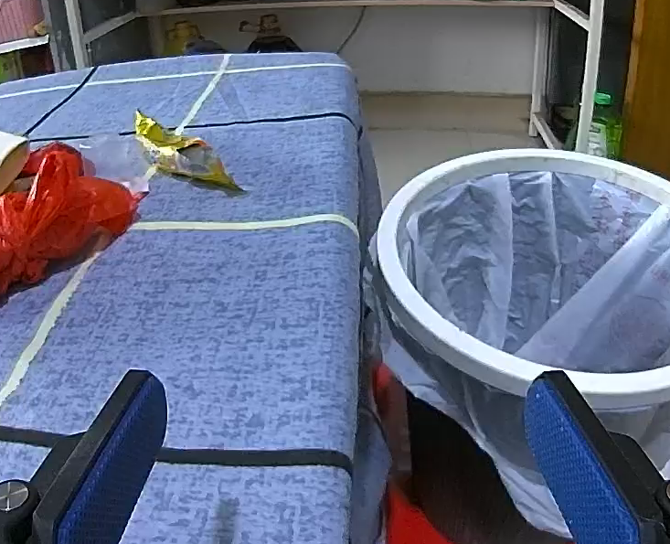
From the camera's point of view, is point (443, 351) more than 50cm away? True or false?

False

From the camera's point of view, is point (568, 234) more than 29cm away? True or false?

True

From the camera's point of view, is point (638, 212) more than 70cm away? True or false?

False

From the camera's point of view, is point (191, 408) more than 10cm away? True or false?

True

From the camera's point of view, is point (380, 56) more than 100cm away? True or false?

True

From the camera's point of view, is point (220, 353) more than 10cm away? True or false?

True

